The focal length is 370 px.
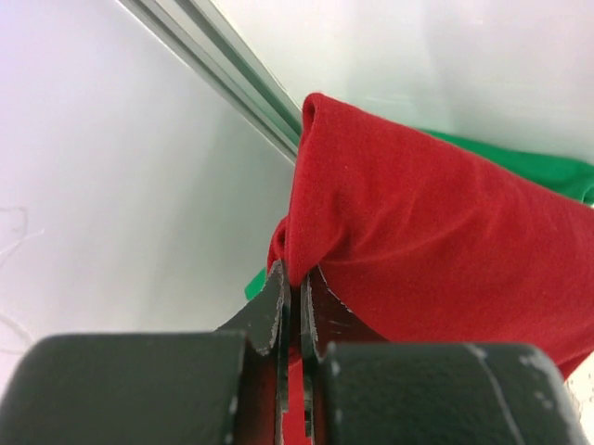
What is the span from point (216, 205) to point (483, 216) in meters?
0.21

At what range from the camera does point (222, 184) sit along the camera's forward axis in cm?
30.5

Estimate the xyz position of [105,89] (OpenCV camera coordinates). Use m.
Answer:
(-0.114, -0.078, 0.208)

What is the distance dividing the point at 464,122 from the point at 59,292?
0.945 ft

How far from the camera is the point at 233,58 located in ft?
0.85

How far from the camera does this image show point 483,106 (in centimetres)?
23.1

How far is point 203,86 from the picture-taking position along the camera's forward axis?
0.27 m

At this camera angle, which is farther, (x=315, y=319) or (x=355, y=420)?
(x=315, y=319)

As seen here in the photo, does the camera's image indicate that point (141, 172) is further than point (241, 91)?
No

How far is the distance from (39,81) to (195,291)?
0.19m

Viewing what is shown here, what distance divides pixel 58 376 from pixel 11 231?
20.3 cm

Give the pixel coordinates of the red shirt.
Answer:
(436, 250)

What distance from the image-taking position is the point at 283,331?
8.2 centimetres

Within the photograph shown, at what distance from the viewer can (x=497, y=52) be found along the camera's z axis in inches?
7.17

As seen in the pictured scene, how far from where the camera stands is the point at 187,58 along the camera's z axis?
245mm

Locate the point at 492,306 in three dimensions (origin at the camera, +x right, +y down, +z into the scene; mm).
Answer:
(94, 41, 179)

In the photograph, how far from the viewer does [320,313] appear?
8.9cm

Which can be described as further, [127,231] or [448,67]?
[127,231]
